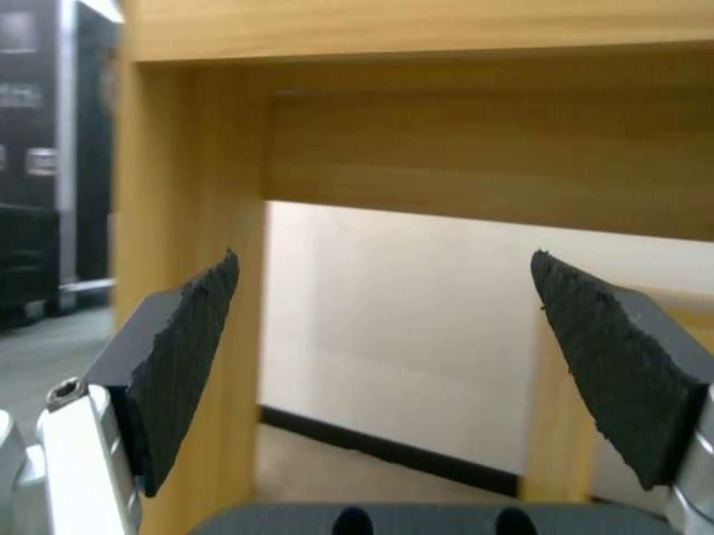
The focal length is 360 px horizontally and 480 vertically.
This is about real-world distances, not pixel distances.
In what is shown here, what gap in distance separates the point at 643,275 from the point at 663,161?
0.341 metres

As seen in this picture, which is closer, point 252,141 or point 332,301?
point 252,141

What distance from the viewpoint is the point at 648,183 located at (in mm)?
611

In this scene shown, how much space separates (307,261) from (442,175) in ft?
1.771

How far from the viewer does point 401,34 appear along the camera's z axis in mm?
389

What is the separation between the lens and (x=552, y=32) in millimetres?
344

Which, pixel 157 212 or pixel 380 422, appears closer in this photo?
pixel 157 212

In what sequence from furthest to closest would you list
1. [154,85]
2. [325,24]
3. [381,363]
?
[381,363] > [154,85] > [325,24]

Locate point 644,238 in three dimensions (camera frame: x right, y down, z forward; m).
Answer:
(0.682, -0.049, 0.855)

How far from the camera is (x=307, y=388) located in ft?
3.759

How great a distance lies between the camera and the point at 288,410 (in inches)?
46.07

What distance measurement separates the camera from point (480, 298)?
97.5 centimetres

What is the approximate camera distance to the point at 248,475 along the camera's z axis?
3.001 feet

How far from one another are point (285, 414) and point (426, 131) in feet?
2.670

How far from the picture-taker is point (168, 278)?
0.603 m

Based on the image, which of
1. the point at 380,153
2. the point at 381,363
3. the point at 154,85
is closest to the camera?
the point at 154,85

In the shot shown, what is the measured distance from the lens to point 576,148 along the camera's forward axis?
629mm

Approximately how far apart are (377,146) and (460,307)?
0.443 meters

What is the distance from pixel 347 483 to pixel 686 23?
3.188 ft

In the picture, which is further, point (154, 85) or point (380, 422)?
point (380, 422)

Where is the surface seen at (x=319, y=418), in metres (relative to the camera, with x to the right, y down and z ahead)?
(-0.118, 0.360, 1.140)

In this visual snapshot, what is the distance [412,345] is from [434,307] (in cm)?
10.3

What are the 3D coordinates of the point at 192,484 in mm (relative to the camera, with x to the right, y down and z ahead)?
(-324, 323, 711)
